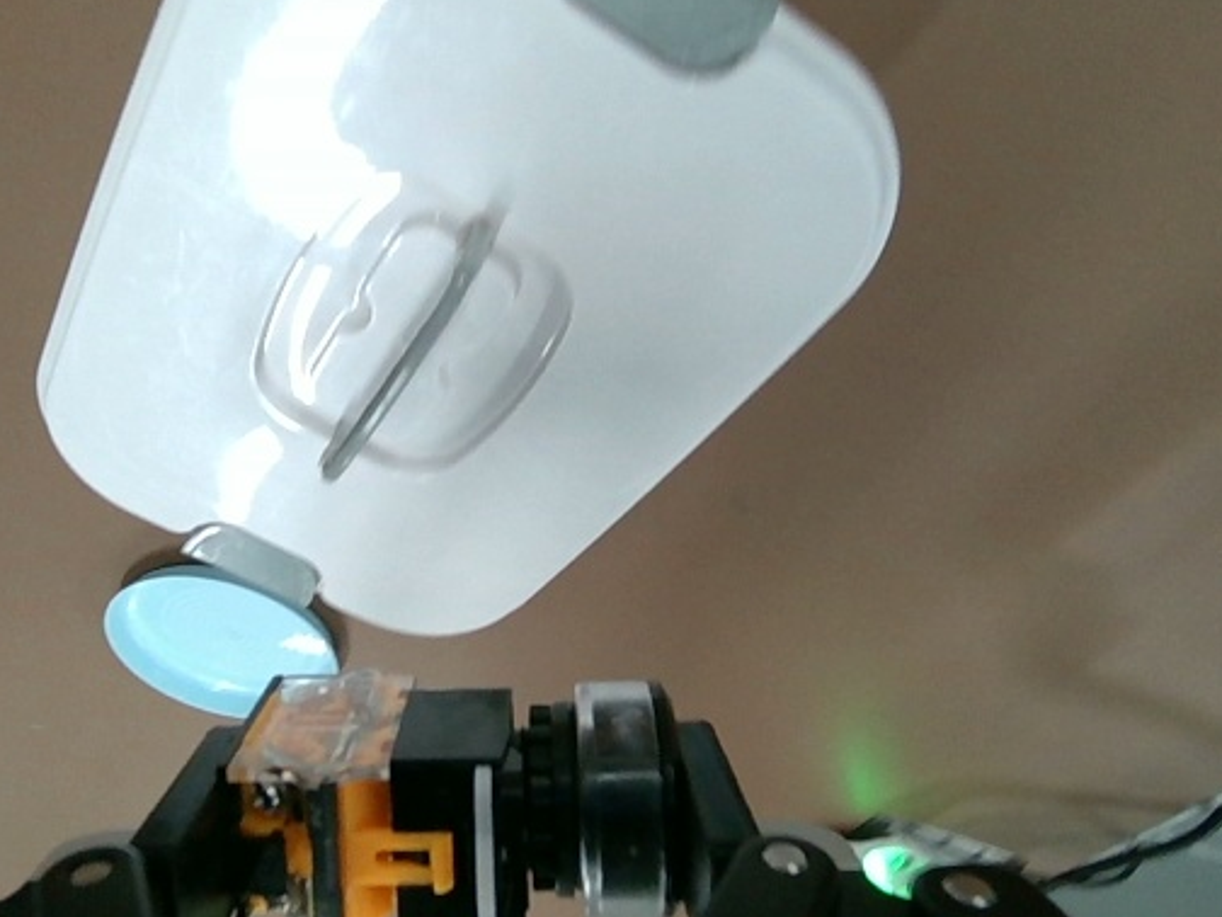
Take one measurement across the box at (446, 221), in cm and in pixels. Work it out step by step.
Actual span: about 23.8 cm
Opposite edges: (136, 80), (773, 371)
Apparent span = sqrt((773 - 136)^2 + (371 - 80)^2) = 700 px
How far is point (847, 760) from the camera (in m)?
0.78
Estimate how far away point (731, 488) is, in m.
0.59
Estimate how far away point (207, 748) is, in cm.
14.6
